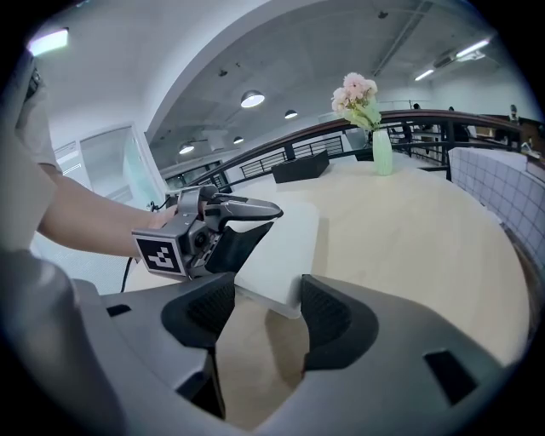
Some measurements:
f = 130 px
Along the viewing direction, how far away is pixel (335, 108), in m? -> 0.292 m, roughly.
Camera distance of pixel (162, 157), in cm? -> About 335.1 cm from the camera.
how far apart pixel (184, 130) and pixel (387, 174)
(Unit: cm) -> 512.9 cm
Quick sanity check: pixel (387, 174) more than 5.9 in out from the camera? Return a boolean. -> true
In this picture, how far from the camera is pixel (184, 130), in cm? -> Roughly 332.7 cm from the viewpoint.
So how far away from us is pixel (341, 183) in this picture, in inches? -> Maybe 13.1 in.
